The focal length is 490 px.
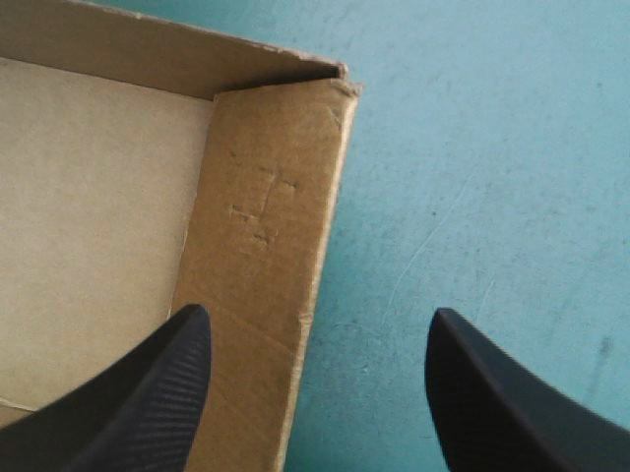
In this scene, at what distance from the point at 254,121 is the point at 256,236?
0.049 m

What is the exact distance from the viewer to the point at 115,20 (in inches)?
6.41

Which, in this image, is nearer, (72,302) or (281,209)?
(281,209)

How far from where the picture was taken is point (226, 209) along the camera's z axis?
207mm

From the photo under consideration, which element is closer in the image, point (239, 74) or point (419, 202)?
point (239, 74)

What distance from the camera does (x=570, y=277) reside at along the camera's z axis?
10.43 inches

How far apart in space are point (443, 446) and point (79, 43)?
0.642ft

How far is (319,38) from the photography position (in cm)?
25.9

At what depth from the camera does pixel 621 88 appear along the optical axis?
26.7 centimetres

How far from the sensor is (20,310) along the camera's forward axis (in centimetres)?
24.9

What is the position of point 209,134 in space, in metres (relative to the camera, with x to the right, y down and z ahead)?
(-0.051, -0.039, 0.237)

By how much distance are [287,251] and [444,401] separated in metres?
0.074

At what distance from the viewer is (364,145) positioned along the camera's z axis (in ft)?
0.851

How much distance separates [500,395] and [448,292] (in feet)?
0.608

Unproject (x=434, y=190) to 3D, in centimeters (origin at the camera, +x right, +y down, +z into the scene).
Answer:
(6.5, -1.2, 26.1)

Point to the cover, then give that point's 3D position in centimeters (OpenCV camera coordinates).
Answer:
(264, 197), at (-1.9, -0.6, 18.3)

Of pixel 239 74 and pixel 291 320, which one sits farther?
pixel 239 74

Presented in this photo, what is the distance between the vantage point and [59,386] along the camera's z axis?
25.0 cm
